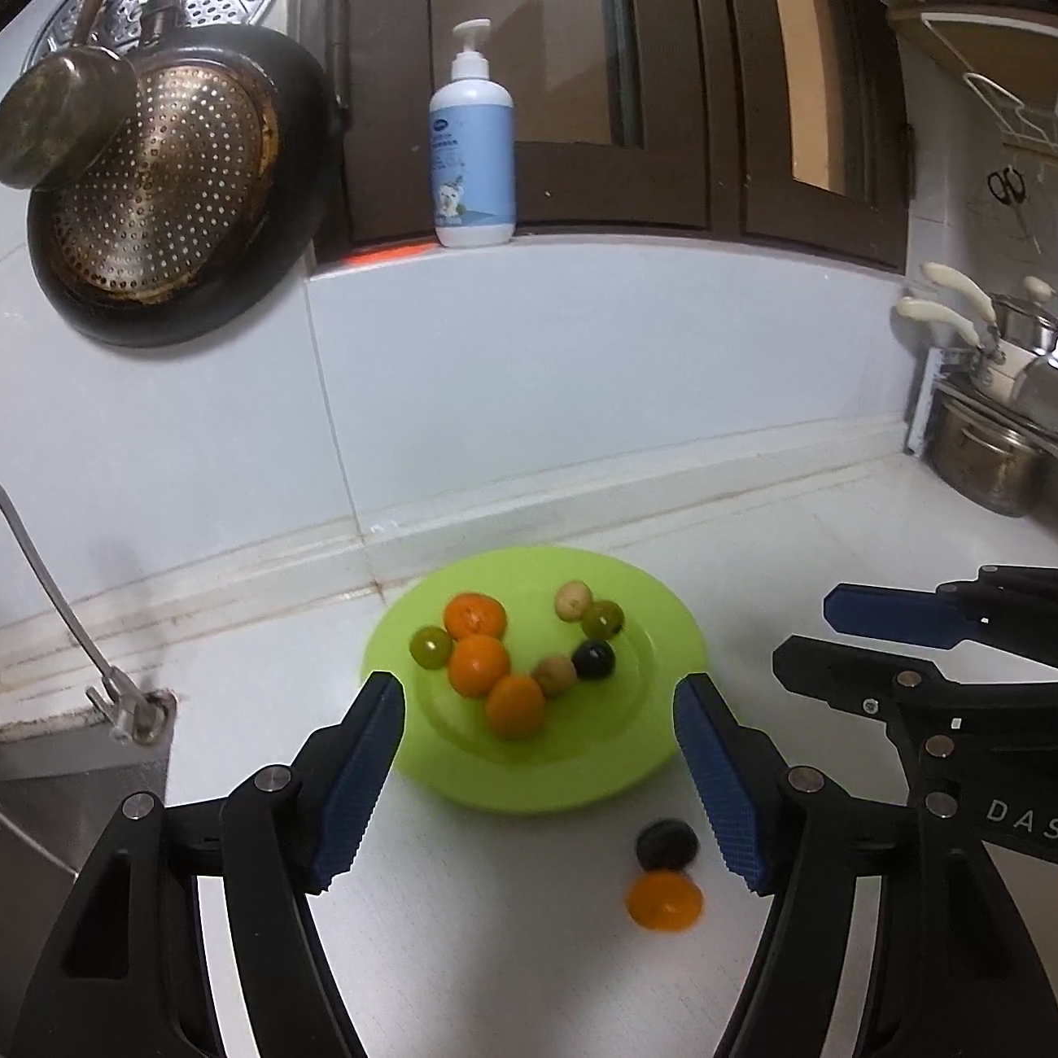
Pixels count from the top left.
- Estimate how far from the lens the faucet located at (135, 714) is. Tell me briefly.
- Somewhere near 10.7 in.
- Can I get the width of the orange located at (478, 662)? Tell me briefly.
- Close to 1.5 in.
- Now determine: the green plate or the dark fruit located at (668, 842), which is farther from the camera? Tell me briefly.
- the green plate
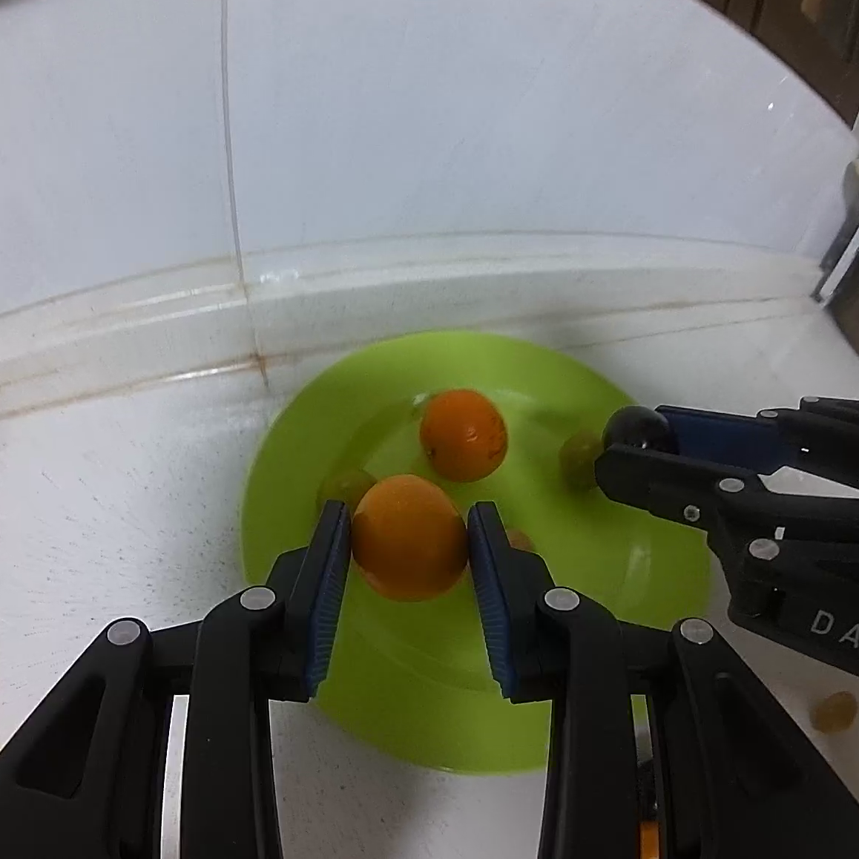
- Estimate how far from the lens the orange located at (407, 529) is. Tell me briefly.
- Somewhere near 4.3 in.
